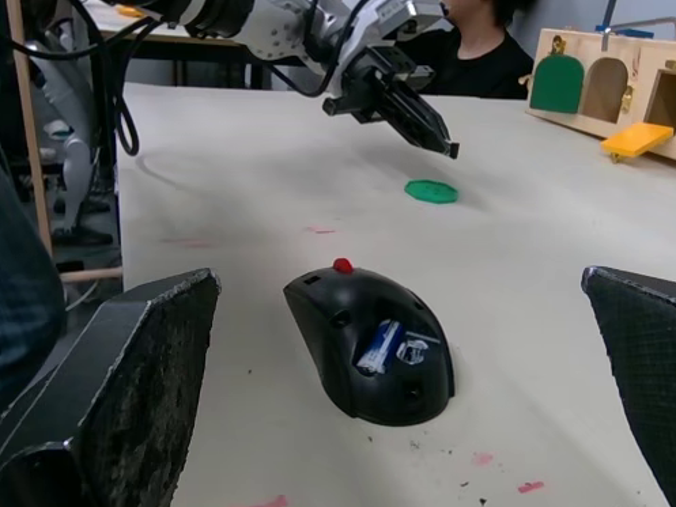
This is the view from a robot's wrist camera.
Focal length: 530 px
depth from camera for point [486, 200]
approximately 18.6 inches
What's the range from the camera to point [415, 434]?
approximately 8.4 inches
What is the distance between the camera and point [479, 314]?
approximately 11.7 inches
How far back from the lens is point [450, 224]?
approximately 16.2 inches
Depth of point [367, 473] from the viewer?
approximately 7.6 inches
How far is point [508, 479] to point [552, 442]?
approximately 1.2 inches
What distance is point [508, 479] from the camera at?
approximately 7.7 inches
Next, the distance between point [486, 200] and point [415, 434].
approximately 11.9 inches
